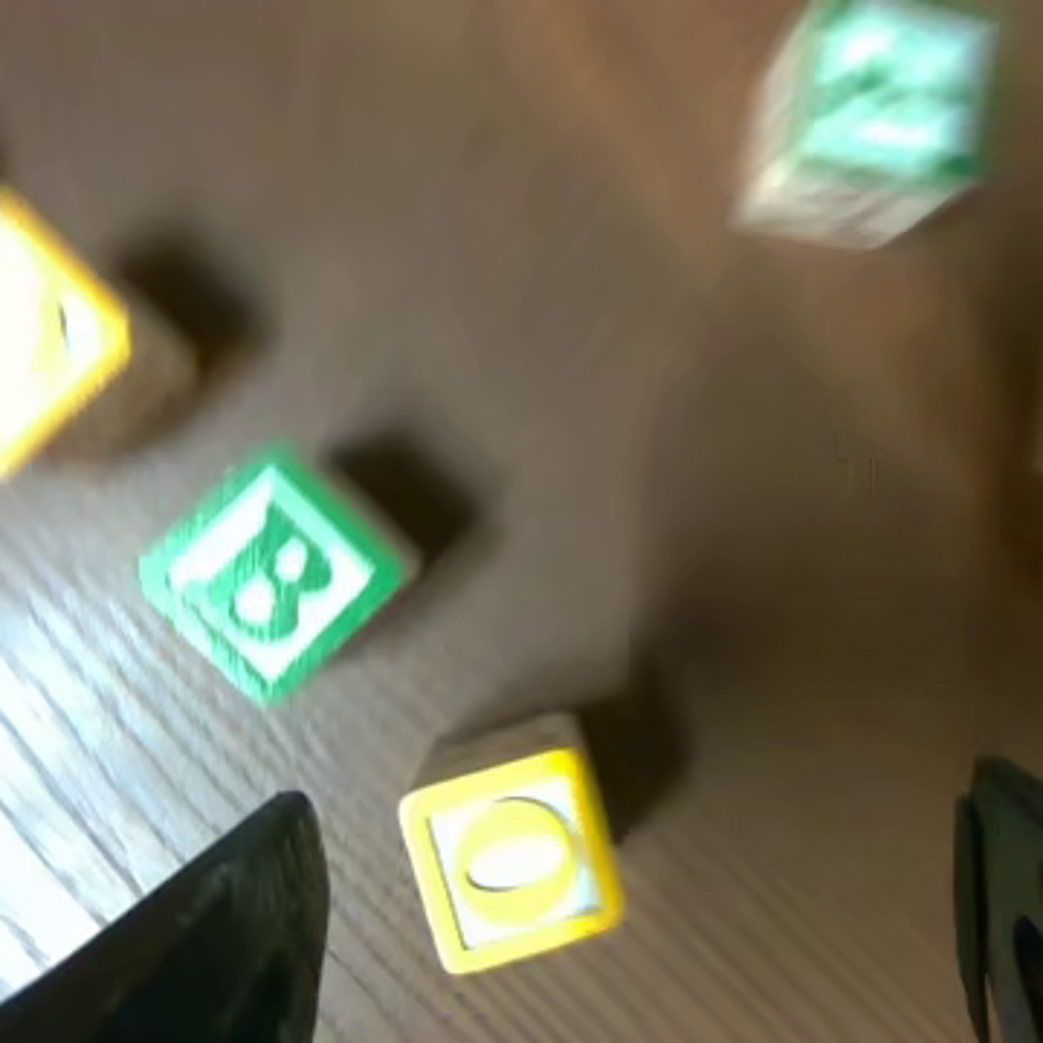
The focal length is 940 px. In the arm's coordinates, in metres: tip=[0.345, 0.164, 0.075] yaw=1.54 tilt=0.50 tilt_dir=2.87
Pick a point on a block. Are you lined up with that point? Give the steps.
Block: at (502, 821)
Spot straight below the gripper: (576, 759)
Offset right in the picture ~ -0.012 m
Offset up in the picture ~ -0.009 m
Picture right, in the arm's axes = (cos(yaw), sin(yaw)) = (cos(1.54), sin(1.54)) = (0.031, 1.000)
Picture up, in the arm's axes = (-sin(yaw), cos(yaw)) = (-1.000, 0.031)
Move = offset right * picture right + offset up * picture up = -0.012 * (0.031, 1.000) + (-0.009) * (-1.000, 0.031) = (0.009, -0.012) m
Target = tip + move = (0.345, 0.164) + (0.009, -0.012) = (0.354, 0.152) m
Distance to move = sqrt(0.009**2 + (-0.012)**2) = 0.015 m
Lined up (within 0.02 m)? 0.015 < 0.02, so yes
